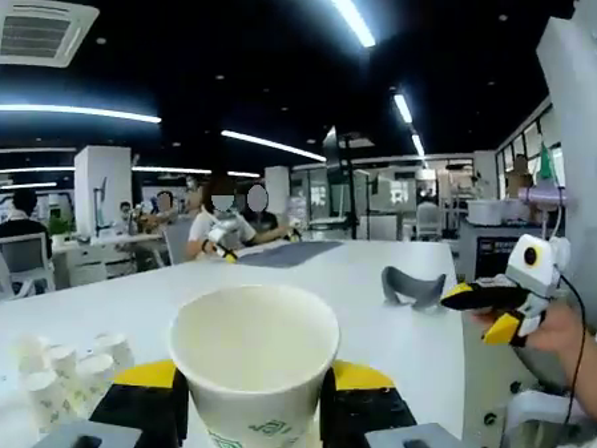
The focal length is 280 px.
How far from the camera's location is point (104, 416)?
0.053m

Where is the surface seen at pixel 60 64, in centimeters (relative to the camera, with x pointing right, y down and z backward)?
(-207.0, -151.0, -154.9)

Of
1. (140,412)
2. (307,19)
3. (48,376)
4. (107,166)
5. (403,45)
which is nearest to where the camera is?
(140,412)

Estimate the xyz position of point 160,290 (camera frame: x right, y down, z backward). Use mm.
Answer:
(-440, 214, -810)

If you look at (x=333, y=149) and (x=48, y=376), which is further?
(x=333, y=149)

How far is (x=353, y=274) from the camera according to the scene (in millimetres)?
974

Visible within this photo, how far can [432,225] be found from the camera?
477.3 cm

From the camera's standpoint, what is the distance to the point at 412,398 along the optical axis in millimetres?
303

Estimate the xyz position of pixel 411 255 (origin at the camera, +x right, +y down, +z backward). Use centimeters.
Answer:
(53.1, 14.3, -124.0)

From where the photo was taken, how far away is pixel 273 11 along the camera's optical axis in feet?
6.327

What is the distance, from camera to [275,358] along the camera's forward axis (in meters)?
0.114

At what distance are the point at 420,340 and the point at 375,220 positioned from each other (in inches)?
175.62

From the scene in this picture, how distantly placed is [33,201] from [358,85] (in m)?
3.897

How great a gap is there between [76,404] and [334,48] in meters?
3.253

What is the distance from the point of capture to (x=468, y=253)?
106.40 inches

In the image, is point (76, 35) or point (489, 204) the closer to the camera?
point (76, 35)

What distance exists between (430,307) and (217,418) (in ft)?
2.127

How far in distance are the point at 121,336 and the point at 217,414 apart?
0.333 meters

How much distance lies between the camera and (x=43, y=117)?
8.940ft

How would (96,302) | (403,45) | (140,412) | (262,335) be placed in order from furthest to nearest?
(403,45) > (96,302) > (262,335) > (140,412)

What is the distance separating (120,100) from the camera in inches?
116.93

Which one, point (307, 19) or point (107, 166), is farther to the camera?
point (107, 166)

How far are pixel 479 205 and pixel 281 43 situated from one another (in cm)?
256.2
